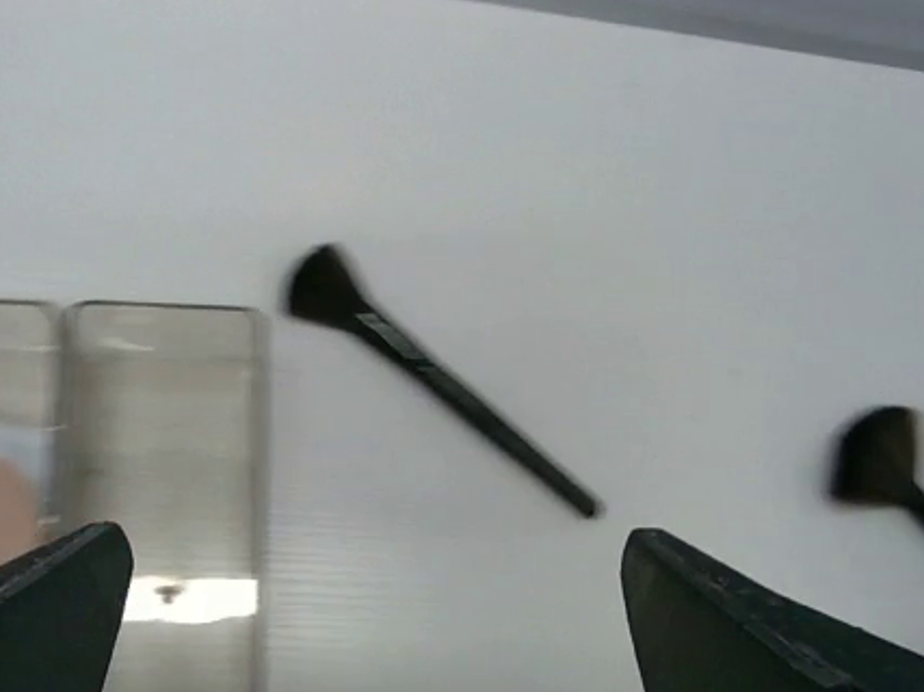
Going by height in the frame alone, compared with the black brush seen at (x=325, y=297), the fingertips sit lower.
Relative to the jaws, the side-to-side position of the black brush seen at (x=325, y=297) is 34 mm left.
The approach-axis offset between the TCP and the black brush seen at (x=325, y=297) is 229 mm.
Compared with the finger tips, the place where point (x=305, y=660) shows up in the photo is lower.
